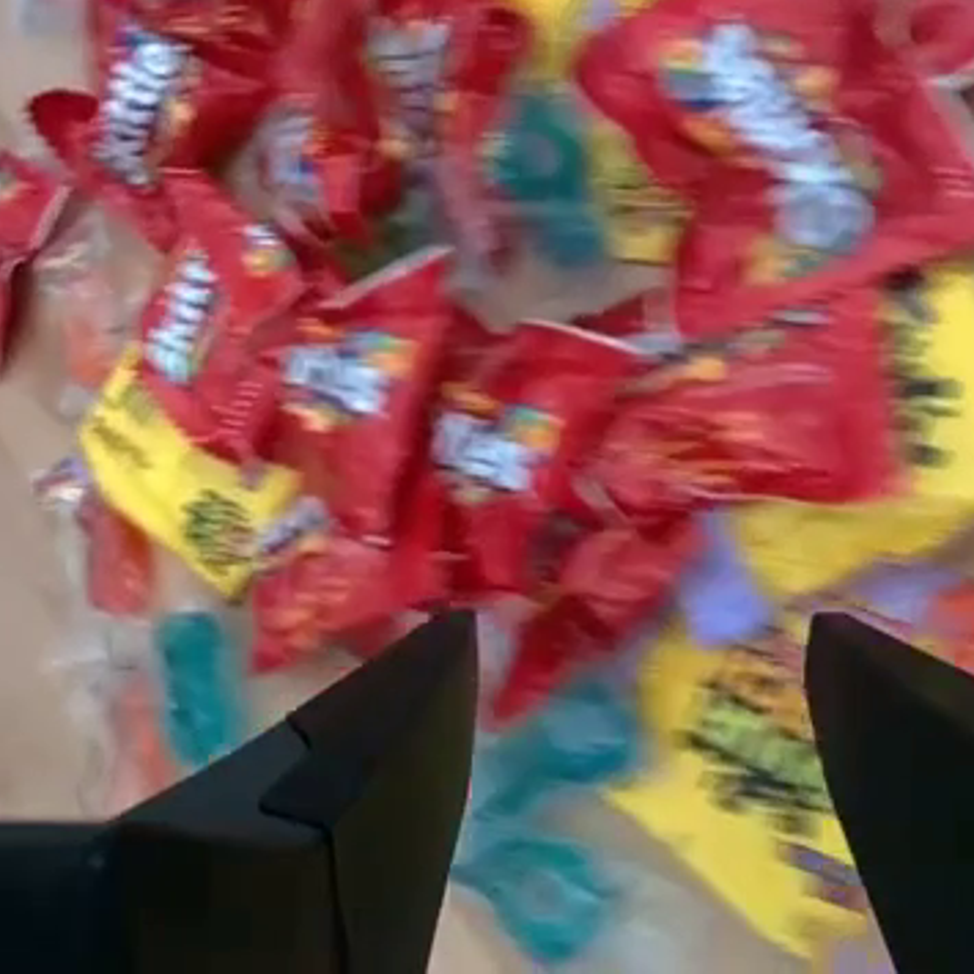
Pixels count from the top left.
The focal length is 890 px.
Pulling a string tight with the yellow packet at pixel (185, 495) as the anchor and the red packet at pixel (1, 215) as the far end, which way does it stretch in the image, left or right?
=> Left.
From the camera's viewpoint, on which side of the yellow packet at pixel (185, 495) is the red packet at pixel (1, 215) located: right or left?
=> Left.
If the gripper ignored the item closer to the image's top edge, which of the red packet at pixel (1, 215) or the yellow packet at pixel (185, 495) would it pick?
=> The yellow packet.
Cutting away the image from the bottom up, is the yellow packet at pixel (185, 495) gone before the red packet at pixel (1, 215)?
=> Yes.
